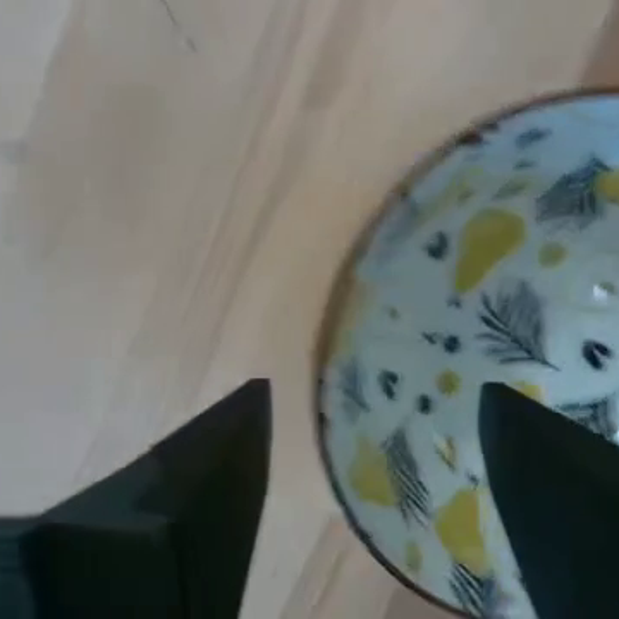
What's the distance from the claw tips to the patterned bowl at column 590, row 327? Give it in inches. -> 3.6 inches.
